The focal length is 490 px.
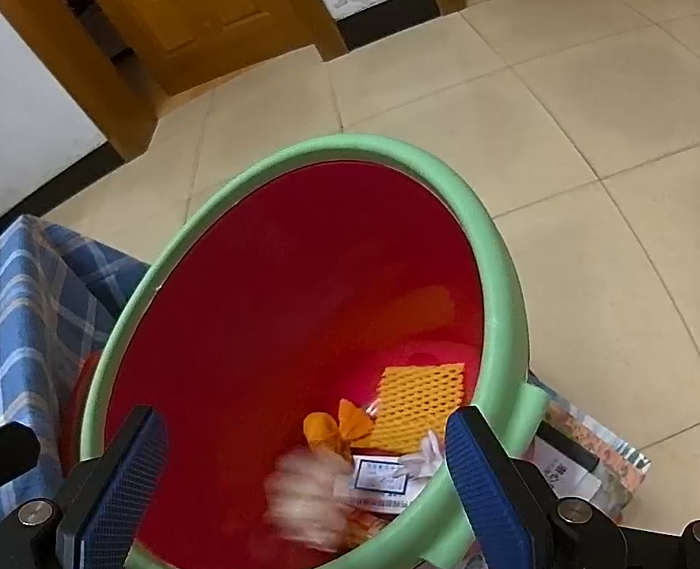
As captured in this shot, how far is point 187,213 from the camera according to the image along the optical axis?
1.36 meters

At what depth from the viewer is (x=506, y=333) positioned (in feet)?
0.56

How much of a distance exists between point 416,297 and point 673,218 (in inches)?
25.71

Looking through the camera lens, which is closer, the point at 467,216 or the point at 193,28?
the point at 467,216

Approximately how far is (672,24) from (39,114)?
222.7 cm

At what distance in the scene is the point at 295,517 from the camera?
356 millimetres

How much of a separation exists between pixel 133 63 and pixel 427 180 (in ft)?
7.58

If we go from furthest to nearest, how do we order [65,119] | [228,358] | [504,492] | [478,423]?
1. [65,119]
2. [228,358]
3. [478,423]
4. [504,492]

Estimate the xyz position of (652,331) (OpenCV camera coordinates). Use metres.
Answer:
(0.465, 0.071, 0.646)

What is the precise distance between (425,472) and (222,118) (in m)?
1.58

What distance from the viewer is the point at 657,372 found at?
1.996 feet

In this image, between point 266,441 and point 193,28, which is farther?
point 193,28

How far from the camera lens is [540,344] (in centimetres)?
72.0

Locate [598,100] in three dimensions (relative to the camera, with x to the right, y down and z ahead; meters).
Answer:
(0.583, -0.423, 0.975)

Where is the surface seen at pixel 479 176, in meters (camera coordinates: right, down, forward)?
(0.273, -0.223, 0.985)

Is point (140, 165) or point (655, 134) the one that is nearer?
point (655, 134)

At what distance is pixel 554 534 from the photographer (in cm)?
7.2

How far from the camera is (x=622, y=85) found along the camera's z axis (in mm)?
973

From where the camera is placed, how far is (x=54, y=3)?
1373 mm

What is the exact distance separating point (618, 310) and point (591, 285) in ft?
0.22

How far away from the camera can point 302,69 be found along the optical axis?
1633 millimetres

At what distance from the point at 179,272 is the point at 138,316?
40 millimetres

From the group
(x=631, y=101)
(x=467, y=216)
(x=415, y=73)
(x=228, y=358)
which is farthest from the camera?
(x=415, y=73)
